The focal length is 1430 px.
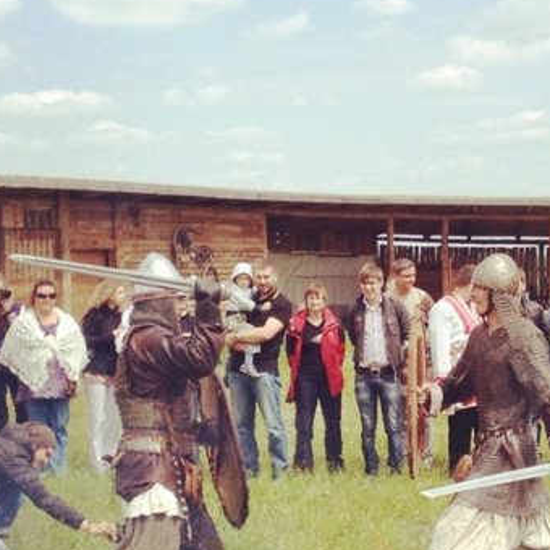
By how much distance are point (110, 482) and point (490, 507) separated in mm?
5980

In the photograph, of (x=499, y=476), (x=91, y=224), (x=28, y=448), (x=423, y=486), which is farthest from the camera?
(x=91, y=224)

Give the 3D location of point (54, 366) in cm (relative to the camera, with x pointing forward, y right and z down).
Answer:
(1259, -192, 80)

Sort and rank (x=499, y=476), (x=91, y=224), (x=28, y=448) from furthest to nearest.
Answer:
(x=91, y=224)
(x=28, y=448)
(x=499, y=476)

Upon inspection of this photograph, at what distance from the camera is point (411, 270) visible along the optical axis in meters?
12.8

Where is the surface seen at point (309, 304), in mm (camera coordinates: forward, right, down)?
(12808, 312, 269)

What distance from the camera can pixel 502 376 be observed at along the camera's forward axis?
23.0 feet

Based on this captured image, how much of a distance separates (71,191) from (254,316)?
1183 centimetres

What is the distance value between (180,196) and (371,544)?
50.0 ft

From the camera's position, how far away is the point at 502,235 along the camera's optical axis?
28.8 meters

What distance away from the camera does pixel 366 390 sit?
41.4 ft

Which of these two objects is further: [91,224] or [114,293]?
[91,224]

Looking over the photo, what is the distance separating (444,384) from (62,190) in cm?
1693

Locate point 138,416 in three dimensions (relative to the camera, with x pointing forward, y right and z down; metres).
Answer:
(7.25, -0.69, 0.72)

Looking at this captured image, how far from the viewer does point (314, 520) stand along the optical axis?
10.3 metres

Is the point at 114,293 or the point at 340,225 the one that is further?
the point at 340,225

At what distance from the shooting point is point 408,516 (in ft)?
34.9

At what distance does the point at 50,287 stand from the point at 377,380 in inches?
116

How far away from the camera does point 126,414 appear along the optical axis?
7318 mm

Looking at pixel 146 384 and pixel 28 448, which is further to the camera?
pixel 28 448

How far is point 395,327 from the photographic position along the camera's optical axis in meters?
12.5

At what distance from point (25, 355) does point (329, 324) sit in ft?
8.81

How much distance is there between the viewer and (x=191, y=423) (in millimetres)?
7309
